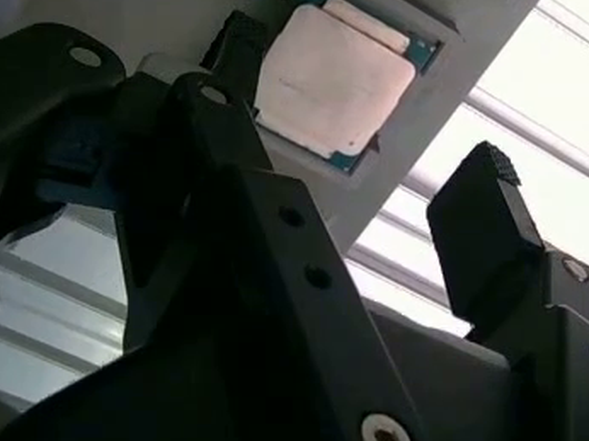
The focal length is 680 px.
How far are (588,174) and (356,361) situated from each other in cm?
20.6

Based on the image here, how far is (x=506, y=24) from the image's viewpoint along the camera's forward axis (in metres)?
0.208

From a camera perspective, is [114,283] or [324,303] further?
[114,283]

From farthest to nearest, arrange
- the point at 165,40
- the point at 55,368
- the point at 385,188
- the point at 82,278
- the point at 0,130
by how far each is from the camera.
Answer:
the point at 55,368, the point at 82,278, the point at 385,188, the point at 165,40, the point at 0,130

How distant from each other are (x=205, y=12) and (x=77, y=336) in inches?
6.45

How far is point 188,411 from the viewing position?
0.071 m

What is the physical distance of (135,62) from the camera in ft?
0.726

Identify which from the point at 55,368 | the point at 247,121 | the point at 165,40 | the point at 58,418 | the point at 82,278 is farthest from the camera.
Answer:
the point at 55,368

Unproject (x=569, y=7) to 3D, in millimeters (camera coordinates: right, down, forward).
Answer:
(90, -69, 211)

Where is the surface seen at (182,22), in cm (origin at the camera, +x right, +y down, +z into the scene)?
(-3.6, -6.4, 21.3)

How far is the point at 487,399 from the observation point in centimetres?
8.8

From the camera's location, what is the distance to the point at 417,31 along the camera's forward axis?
0.201 m

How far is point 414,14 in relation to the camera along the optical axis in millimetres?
197

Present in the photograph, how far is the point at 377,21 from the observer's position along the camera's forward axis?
0.198m

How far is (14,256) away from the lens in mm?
280

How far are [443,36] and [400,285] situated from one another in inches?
4.54

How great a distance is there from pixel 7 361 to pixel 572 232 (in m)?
0.251

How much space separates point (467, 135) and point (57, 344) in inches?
7.87

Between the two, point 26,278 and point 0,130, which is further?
point 26,278

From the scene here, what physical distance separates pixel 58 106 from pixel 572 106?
0.622ft

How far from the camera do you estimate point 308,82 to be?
20.7cm

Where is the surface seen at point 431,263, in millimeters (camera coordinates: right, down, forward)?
(55, 17, 274)

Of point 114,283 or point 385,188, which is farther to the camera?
point 114,283
